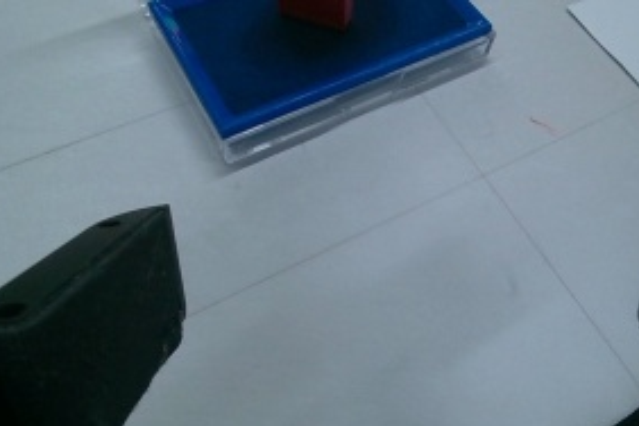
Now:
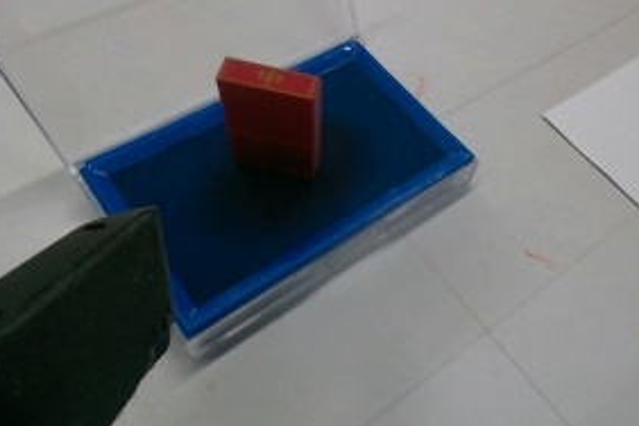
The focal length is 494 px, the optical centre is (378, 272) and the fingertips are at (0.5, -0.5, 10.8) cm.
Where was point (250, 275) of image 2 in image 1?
[280, 97]
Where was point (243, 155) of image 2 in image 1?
[287, 5]
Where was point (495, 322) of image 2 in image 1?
[491, 170]
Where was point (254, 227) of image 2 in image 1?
[289, 62]
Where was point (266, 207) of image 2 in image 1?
[301, 48]
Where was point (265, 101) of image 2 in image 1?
out of view
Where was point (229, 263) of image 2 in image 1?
[264, 87]
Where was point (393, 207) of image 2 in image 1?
[410, 62]
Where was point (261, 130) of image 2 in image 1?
out of view
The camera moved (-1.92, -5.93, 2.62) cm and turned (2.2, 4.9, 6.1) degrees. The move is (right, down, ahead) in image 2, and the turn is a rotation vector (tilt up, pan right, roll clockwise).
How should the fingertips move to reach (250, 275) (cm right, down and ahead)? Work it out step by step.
Match in image 1: (280, 97)
Lens distortion: small
Without the rotation = (280, 97) rotated by (-2.2, -4.9, -6.1) degrees = (219, 128)
Shift in y = 128 - 275 = -147 px
Pixels from centre = 128 - 272 = -144 px
Depth = (focal length * move down - pixels from centre * move ahead) / shift = (494 * (-5.93) - (-144) * 2.62) / (-147) = (-2929.42 - (-377.28)) / (-147) = -2552.14 / (-147) = 17.4 cm
Right of the camera = (x - centre x) * depth / focal length = (250 - 378) * 17.4 / 494 = -4.5 cm
Down from the camera = (y - centre y) * depth / focal length = (275 - 272) * 17.4 / 494 = 0.1 cm
Offset = (right, down, depth) - fingertips = (-4.5, 0.1, 17.4) - (0.5, -0.5, 10.8) = (-5.0, 0.6, 6.6) cm
Is that point where the fingertips would close? no
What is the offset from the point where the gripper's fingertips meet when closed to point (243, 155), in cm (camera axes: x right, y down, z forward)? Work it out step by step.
Match in image 1: (287, 5)
Lens distortion: small
Without the rotation = (287, 5) rotated by (-2.2, -4.9, -6.1) degrees = (218, 37)
Shift in y = 37 - 155 = -118 px
Pixels from centre = 37 - 272 = -235 px
Depth = (focal length * move down - pixels from centre * move ahead) / shift = (494 * (-5.93) - (-235) * 2.62) / (-118) = (-2929.42 - (-615.7)) / (-118) = -2313.72 / (-118) = 19.6 cm
Right of the camera = (x - centre x) * depth / focal length = (243 - 378) * 19.6 / 494 = -5.4 cm
Down from the camera = (y - centre y) * depth / focal length = (155 - 272) * 19.6 / 494 = -4.6 cm
Offset = (right, down, depth) - fingertips = (-5.4, -4.6, 19.6) - (0.5, -0.5, 10.8) = (-5.9, -4.1, 8.8) cm
Is that point where the fingertips would close? no
